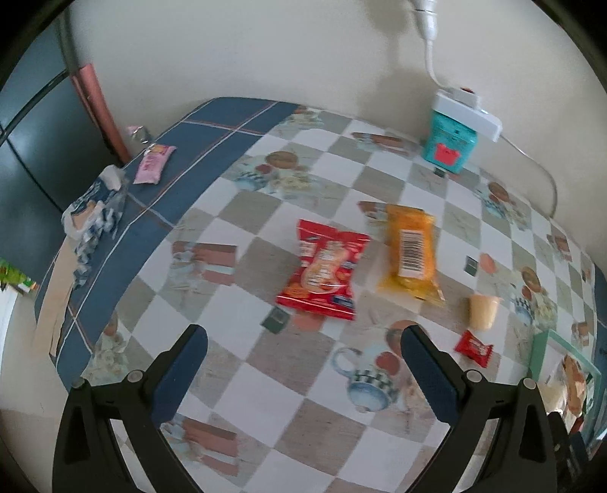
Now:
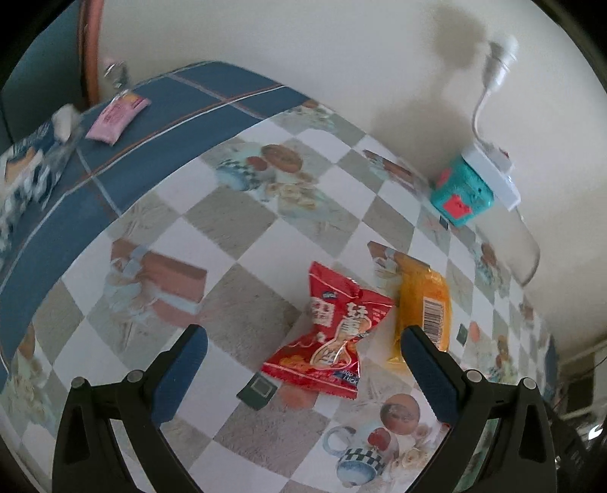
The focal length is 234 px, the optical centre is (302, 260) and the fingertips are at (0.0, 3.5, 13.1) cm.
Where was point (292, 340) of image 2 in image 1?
[292, 273]
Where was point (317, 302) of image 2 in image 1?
[301, 243]
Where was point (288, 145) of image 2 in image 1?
[285, 149]
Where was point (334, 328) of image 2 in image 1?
[314, 257]
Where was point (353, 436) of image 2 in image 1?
[360, 357]
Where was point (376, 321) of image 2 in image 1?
[353, 251]
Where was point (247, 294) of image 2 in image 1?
[265, 255]
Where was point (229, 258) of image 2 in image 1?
[251, 235]
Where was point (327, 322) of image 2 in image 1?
[309, 254]
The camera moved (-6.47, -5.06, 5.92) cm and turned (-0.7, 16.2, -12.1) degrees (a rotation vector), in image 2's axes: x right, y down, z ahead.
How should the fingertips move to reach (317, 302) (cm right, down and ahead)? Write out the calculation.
Match in image 1: (301, 243)
Lens distortion: small
With the camera's turn undone = (301, 243) rotated by (0.7, -16.2, 12.1) degrees = (238, 232)
Disparity in x = 238 − 317 = -79 px
Pixels from centre = 238 − 302 = -64 px
Depth = (focal length × move right − pixels from centre × move ahead) / disparity = (234 × (-6.47) − (-64) × 5.92) / (-79) = (-1513.98 − (-378.88)) / (-79) = -1135.1 / (-79) = 14.4 cm
Right of the camera = (x − centre x) × depth / focal length = (317 − 302) × 14.4 / 234 = 0.9 cm
Down from the camera = (y − centre y) × depth / focal length = (302 − 260) × 14.4 / 234 = 2.6 cm
From the fingertips = (right, down, depth) − fingertips = (0.9, 2.6, 14.4) − (0.0, 3.5, 13.1) = (0.9, -0.9, 1.3) cm
Would the fingertips close on that exact spot? maybe
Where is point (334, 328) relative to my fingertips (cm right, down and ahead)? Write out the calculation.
Match in image 1: (314, 257)
Lens distortion: small
With the camera's turn undone = (314, 257) rotated by (0.7, -16.2, 12.1) degrees = (248, 250)
Disparity in x = 248 − 334 = -86 px
Pixels from centre = 248 − 302 = -54 px
Depth = (focal length × move right − pixels from centre × move ahead) / disparity = (234 × (-6.47) − (-54) × 5.92) / (-86) = (-1513.98 − (-319.68)) / (-86) = -1194.3 / (-86) = 13.9 cm
Right of the camera ≈ 1.9 cm
Down from the camera ≈ 4.2 cm
From the fingertips = (right, down, depth) − fingertips = (1.9, 4.2, 13.9) − (0.0, 3.5, 13.1) = (1.9, 0.7, 0.8) cm
Would the fingertips close on that exact spot? maybe
